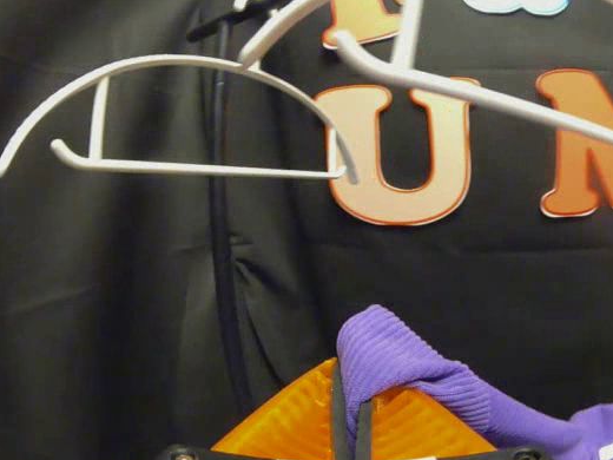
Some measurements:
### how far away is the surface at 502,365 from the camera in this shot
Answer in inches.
approx. 26 in

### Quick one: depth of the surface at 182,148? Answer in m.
approx. 0.69 m

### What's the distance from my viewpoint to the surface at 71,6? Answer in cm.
approx. 41 cm

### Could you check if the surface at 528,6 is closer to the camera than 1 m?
yes

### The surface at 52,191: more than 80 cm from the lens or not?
no

